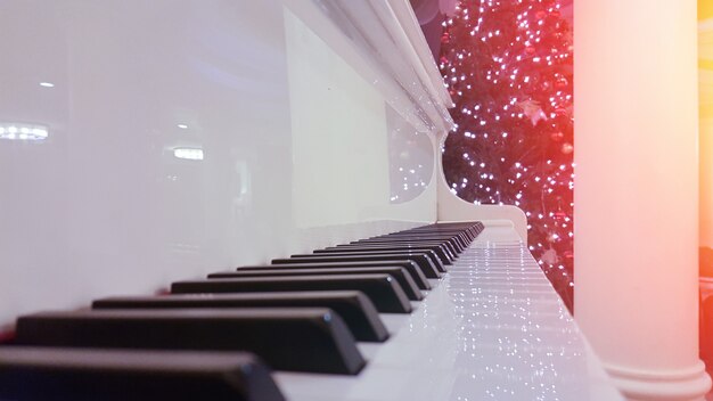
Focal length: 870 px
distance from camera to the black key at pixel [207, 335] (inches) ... 9.4
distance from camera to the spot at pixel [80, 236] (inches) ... 10.2
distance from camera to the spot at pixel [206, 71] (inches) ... 12.2
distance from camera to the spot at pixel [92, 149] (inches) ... 10.4
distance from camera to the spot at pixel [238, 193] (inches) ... 12.8
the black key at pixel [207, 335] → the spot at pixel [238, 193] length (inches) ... 3.7
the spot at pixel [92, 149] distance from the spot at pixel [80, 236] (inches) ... 1.0
